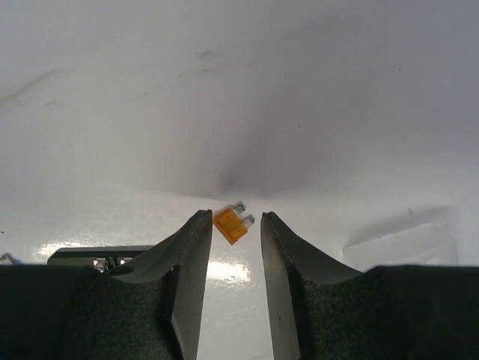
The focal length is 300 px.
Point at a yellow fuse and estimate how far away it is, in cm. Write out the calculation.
Pixel: (228, 221)
Edges: (224, 209), (245, 233)
Span in pixels = sqrt((245 - 224)**2 + (233 - 209)**2) = 32 px
Physical span ~ 1.9 cm
Depth = focal length * physical span / span in pixels = 300 * 1.9 / 32 = 17.8 cm
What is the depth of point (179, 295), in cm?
7.1
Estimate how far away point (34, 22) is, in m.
0.13
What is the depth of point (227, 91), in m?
0.14
